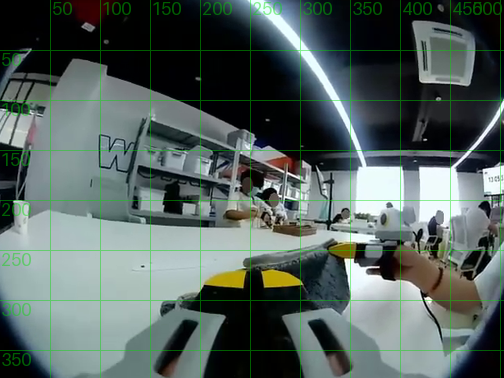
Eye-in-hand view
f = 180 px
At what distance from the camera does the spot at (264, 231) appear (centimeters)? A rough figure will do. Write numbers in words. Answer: One hundred thirty-one centimetres.
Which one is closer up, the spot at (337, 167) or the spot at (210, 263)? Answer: The spot at (210, 263).
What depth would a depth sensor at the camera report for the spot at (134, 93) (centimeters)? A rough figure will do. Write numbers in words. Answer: One hundred ninety-seven centimetres.
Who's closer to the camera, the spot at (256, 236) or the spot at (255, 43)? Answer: The spot at (256, 236).
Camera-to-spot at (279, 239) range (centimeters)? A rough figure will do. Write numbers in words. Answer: One hundred four centimetres.
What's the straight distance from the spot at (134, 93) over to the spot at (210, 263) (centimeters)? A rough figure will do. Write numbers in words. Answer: Two hundred eighty-five centimetres.
